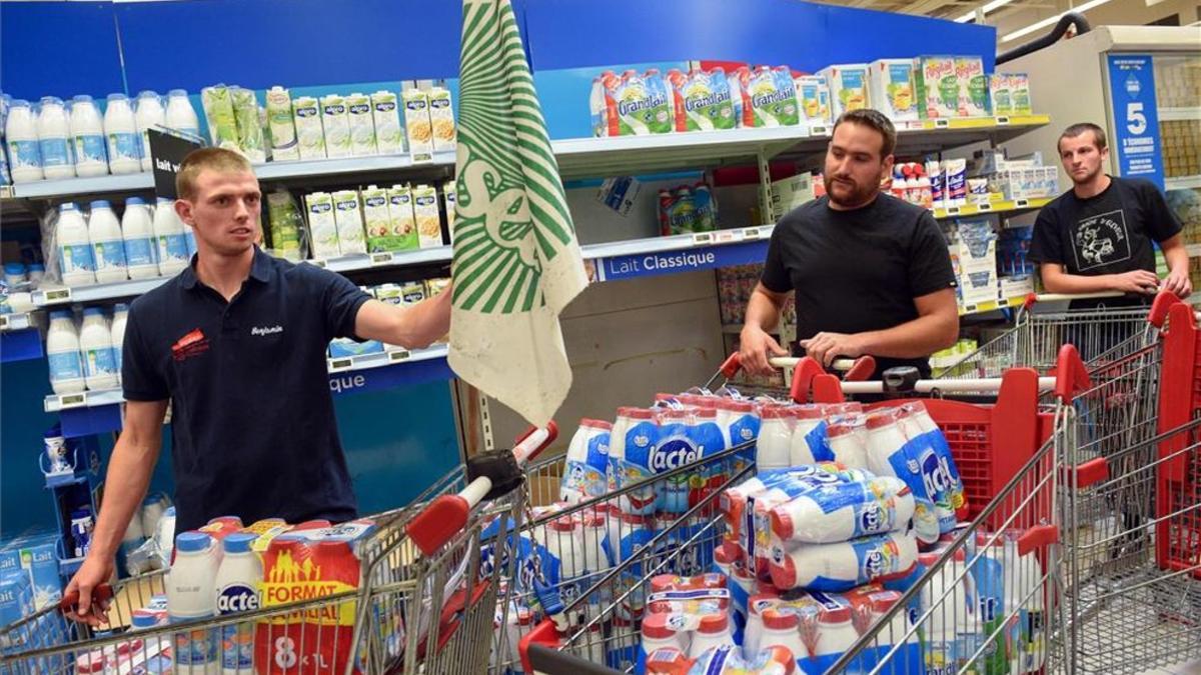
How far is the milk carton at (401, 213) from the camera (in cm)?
306.2
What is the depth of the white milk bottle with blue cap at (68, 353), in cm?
268.8
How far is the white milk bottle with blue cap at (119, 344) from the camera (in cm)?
271.9
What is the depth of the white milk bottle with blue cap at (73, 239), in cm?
268.8
